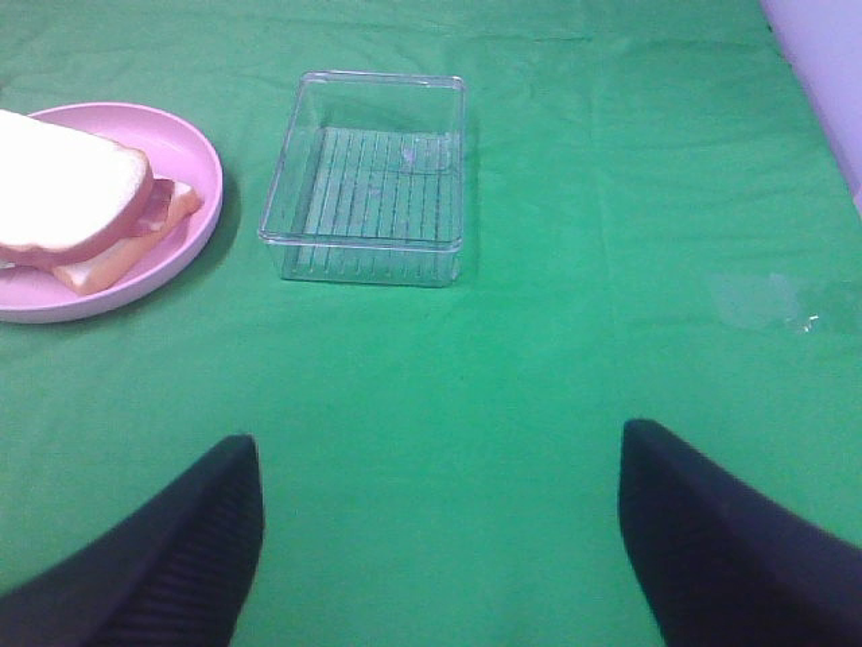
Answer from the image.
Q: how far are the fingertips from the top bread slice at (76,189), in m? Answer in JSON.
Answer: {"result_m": 0.410}
